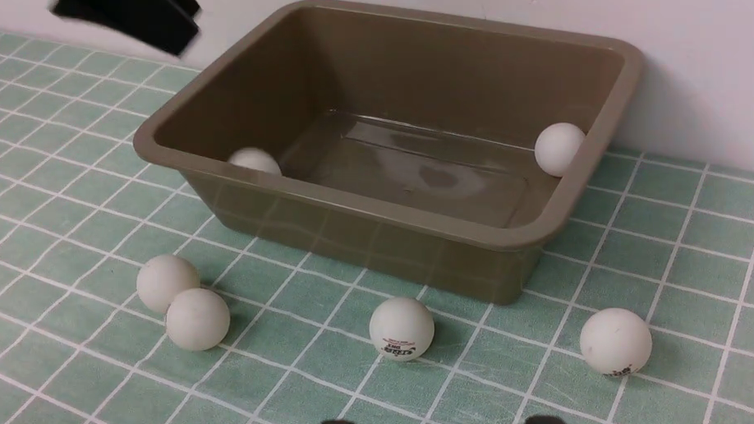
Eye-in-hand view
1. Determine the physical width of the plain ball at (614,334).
about 40 millimeters
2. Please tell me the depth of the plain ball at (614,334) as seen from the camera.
about 424 millimeters
